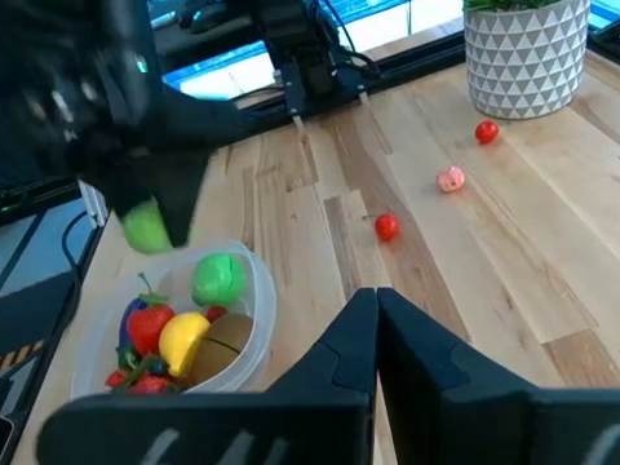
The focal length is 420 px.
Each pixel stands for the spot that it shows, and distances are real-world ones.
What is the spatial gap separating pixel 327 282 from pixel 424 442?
0.343m

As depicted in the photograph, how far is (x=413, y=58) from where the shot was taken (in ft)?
2.280

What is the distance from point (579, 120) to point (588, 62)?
0.482ft

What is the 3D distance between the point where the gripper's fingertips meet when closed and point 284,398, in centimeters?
7.6

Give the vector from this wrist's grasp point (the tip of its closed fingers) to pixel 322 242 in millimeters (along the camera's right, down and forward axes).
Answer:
(-4, -9, 344)

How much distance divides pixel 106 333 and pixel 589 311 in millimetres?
406

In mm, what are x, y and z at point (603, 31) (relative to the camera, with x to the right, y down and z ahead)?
(393, -269, 532)

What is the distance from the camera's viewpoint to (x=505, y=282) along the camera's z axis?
34.2 centimetres

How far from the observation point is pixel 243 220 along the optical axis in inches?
20.81

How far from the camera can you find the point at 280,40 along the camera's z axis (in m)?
0.597

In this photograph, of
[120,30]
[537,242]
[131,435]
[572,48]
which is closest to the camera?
[131,435]

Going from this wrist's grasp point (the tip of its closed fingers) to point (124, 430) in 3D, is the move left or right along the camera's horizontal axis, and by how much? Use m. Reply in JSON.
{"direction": "left", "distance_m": 0.034}

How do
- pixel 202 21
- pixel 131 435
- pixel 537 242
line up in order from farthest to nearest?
pixel 202 21 → pixel 537 242 → pixel 131 435

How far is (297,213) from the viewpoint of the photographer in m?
0.503

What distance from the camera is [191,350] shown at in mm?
343

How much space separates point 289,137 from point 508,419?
0.636 meters

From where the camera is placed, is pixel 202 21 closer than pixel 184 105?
No

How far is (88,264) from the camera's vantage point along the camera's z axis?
0.563 metres

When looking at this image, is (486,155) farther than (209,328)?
Yes

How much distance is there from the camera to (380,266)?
0.400 metres

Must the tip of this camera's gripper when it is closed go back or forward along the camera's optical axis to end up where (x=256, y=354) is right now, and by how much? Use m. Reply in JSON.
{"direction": "forward", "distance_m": 0.208}

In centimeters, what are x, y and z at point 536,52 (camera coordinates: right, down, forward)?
(24.4, -19.4, 43.3)

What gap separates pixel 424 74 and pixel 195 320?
52.8 centimetres

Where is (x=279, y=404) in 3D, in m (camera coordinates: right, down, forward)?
(-0.002, 0.014, 0.035)

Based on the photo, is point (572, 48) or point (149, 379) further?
point (572, 48)

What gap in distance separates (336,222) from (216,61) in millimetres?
769

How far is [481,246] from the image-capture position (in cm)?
37.8
